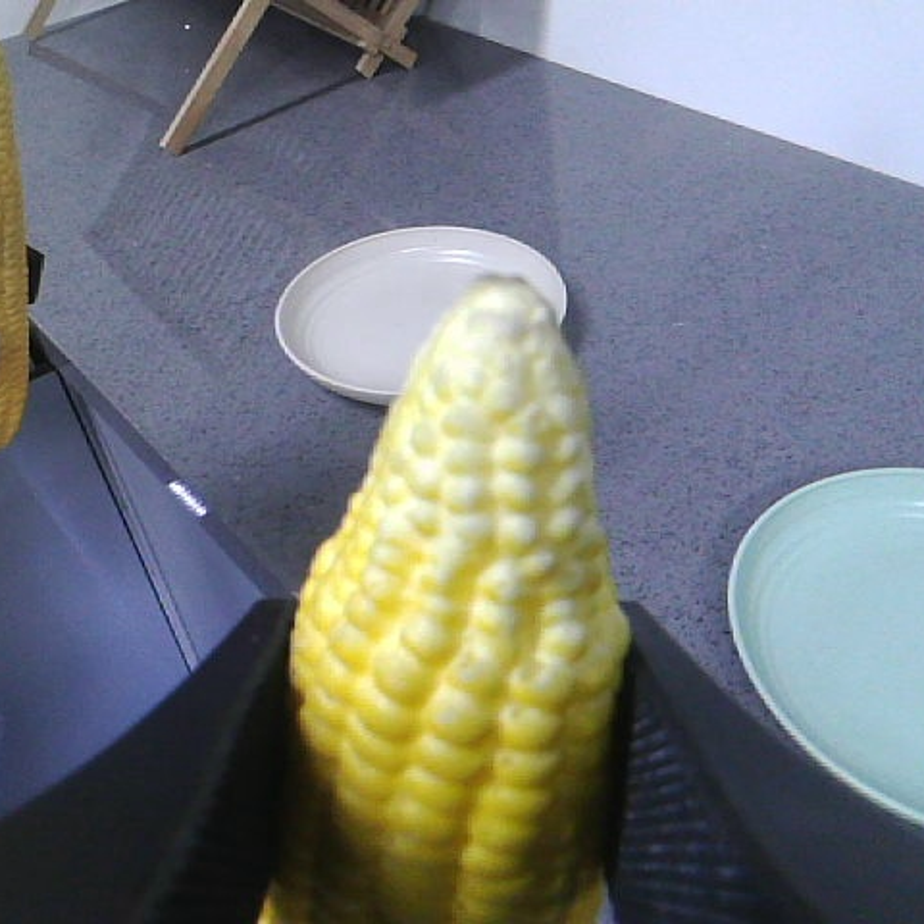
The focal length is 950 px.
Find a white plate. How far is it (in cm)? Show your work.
Position in the image: (357, 316)
Edges: (292, 359), (528, 246)
Span in the image = √((528 − 292)² + (359 − 246)²) = 262 px
Physical span ≈ 19.8 cm
Distance from the camera = focal length × physical span / span in the image = 950 × 19.8 / 262 = 71.8 cm
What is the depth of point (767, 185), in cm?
78.3
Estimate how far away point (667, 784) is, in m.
0.085
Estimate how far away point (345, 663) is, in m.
0.089
